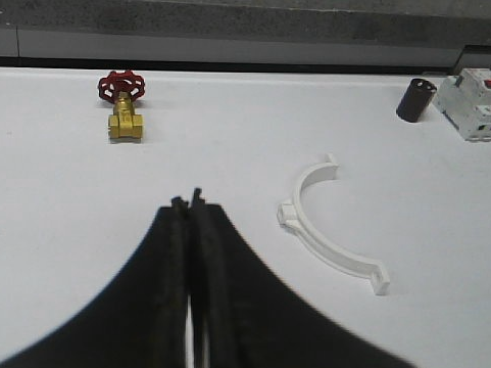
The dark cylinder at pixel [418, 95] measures three centimetres across.
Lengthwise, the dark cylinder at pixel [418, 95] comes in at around five centimetres.
